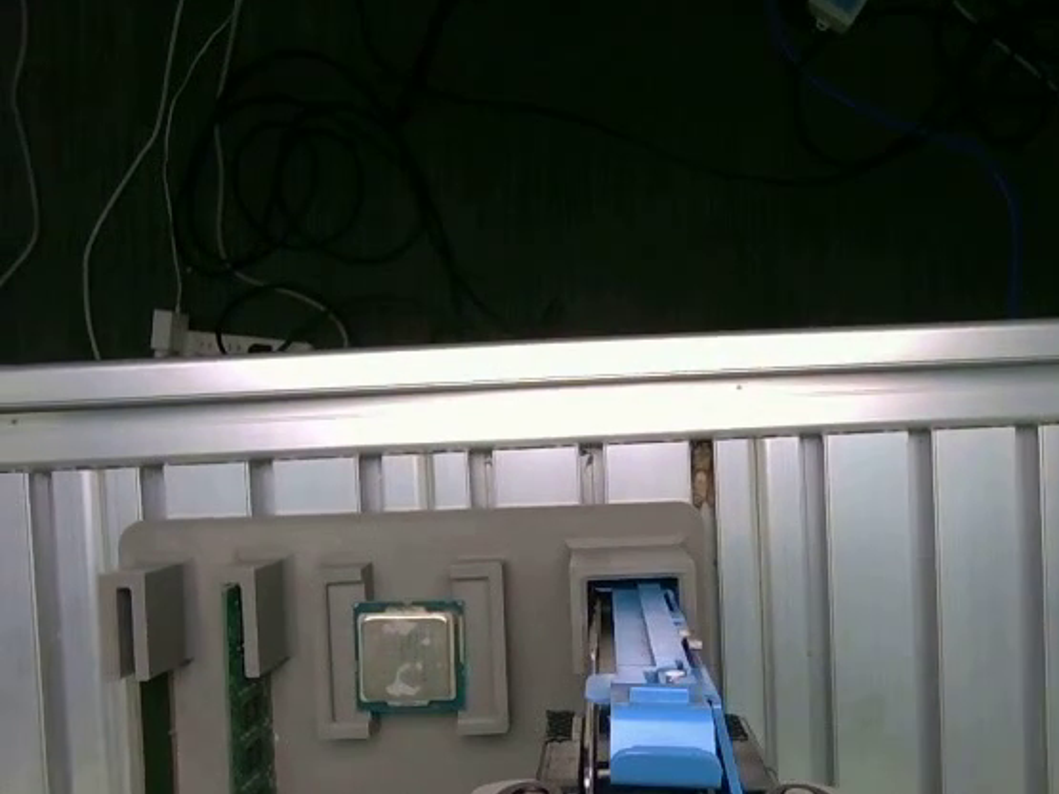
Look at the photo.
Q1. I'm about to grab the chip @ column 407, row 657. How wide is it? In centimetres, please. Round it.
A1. 4

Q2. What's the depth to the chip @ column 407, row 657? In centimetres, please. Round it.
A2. 25

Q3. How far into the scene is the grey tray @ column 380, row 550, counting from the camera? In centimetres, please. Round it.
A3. 26

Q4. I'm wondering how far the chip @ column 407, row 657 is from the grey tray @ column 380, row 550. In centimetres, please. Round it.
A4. 4

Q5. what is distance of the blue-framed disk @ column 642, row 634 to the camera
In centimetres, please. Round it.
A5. 18

